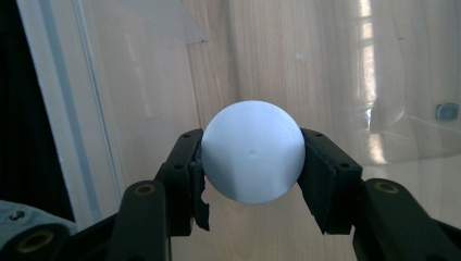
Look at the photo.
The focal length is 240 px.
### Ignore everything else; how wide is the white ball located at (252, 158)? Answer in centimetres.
3.9 cm

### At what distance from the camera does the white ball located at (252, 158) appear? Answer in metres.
0.087 m

